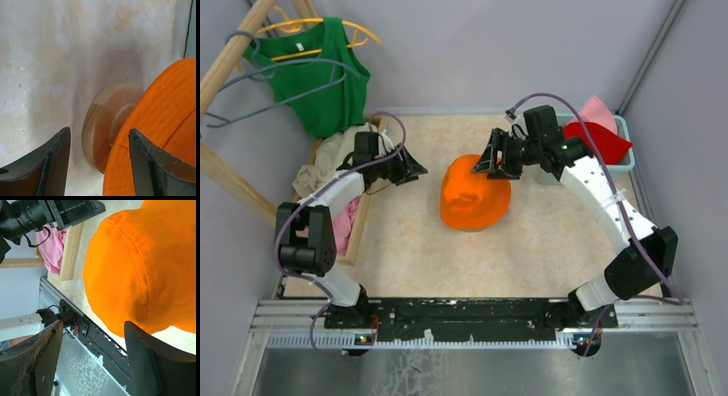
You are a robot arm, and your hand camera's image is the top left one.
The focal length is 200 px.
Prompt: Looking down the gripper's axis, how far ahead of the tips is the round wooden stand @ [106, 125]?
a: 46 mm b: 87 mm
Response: b

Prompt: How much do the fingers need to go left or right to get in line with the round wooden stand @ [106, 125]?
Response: 10 mm right

